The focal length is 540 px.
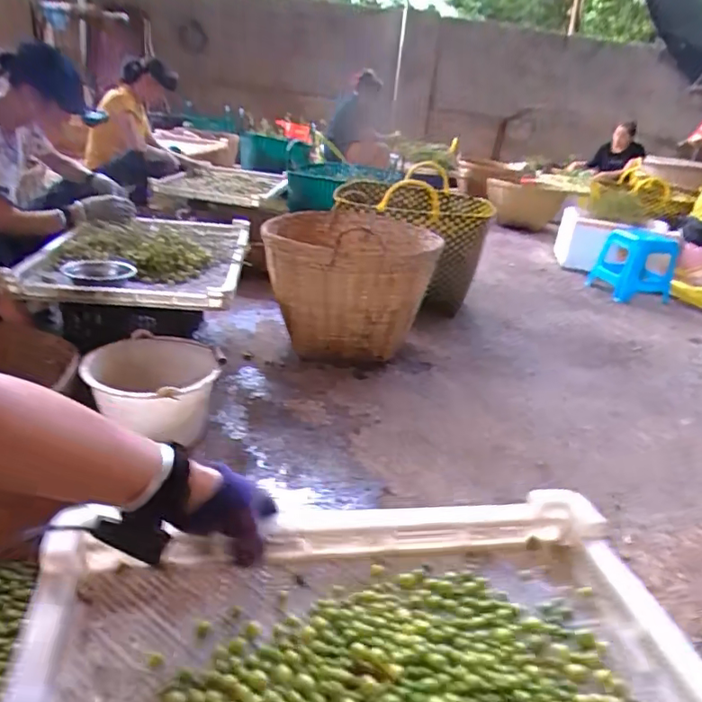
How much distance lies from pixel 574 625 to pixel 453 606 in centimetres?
12.9

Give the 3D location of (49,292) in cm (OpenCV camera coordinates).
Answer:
(-76.8, -15.0, 136.8)

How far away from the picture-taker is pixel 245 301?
7.669ft

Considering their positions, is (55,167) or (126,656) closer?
(126,656)

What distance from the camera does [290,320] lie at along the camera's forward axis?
5.818ft

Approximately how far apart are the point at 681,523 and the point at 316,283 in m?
1.152

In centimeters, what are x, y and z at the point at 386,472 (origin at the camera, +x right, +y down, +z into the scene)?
(9.0, 30.7, 136.4)

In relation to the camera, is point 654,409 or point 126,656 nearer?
point 126,656

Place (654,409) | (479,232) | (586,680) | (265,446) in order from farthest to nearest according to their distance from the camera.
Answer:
1. (479,232)
2. (654,409)
3. (265,446)
4. (586,680)

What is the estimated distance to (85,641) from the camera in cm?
47.4

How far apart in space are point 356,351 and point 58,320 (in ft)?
3.439

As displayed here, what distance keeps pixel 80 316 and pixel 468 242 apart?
1.475 m

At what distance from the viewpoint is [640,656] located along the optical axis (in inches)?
20.96

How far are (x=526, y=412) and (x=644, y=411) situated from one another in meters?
0.451

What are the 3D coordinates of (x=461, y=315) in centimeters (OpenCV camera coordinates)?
(54.0, -17.4, 263.4)

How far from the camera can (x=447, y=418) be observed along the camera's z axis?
158.5cm

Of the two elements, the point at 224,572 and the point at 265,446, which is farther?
the point at 265,446

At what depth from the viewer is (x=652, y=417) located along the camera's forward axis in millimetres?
1712

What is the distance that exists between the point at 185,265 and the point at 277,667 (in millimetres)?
1364

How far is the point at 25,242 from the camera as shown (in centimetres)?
150.7

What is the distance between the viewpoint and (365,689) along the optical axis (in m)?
0.463

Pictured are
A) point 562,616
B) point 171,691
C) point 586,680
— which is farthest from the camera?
point 562,616

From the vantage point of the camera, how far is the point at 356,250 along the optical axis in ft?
6.586
